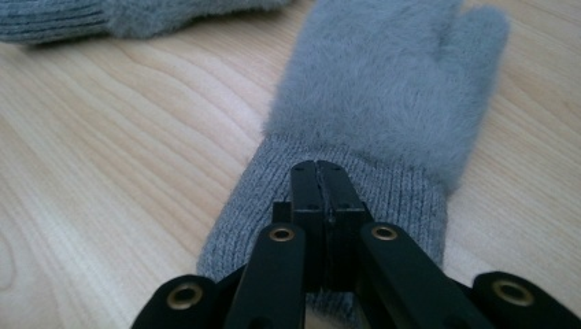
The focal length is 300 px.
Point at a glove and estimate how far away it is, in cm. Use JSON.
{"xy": [385, 87], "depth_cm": 15.4}
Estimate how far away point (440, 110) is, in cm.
13.9
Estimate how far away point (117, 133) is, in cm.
15.3
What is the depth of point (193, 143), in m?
0.151
